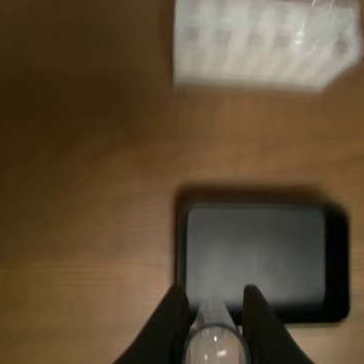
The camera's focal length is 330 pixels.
Question: Is the empty black tray located at (x=251, y=257) further back in the scene than the rack located at (x=267, y=46)?
Answer: yes

Question: Camera distance of the spot at pixel (x=59, y=66)? Answer in a sentence.
Answer: Seen from the camera, the spot at pixel (x=59, y=66) lies at a depth of 0.387 m.

Question: Estimate the true distance between the empty black tray located at (x=251, y=257) and the rack located at (x=267, y=46). Answer in a sentence.
Answer: Going straight from the empty black tray located at (x=251, y=257) to the rack located at (x=267, y=46) covers 0.227 m.

Question: How much distance separates the camera from the spot at pixel (x=42, y=206)? Answer in a sentence.
Answer: Seen from the camera, the spot at pixel (x=42, y=206) lies at a depth of 0.374 m.

